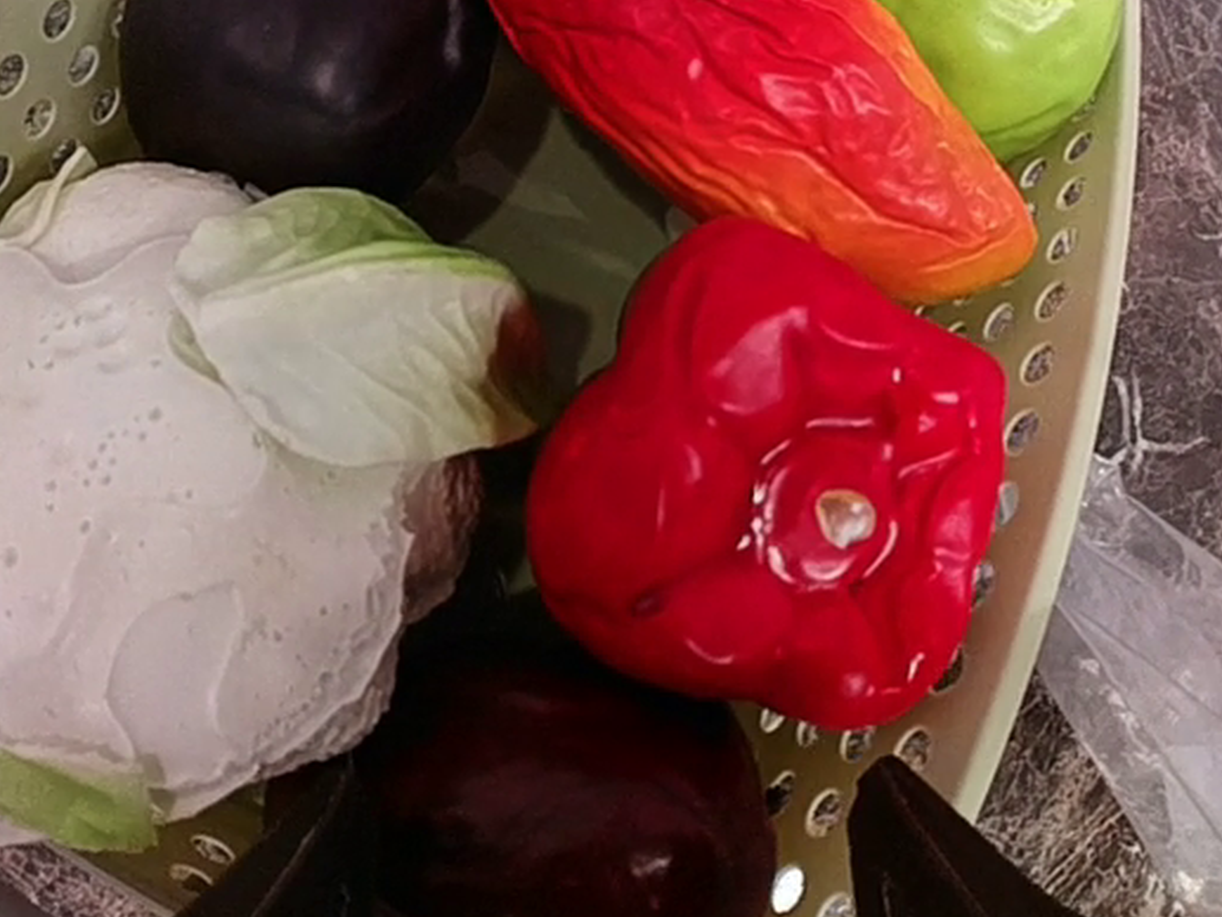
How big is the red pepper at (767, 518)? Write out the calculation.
Real span ≈ 6.0 cm
Opposite edges: (669, 686), (893, 305)
Span in pixels = √((893 - 669)² + (686 - 305)²) = 442 px
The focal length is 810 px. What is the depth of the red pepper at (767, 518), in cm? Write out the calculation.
Depth = focal length × real span / span in pixels = 810 × 6.0 / 442 = 11.0 cm
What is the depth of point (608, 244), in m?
0.198
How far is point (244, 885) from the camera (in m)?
0.063
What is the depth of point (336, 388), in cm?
10.0
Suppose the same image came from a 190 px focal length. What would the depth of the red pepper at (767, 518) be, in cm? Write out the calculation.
Depth = focal length × real span / span in pixels = 190 × 6.0 / 442 = 2.6 cm
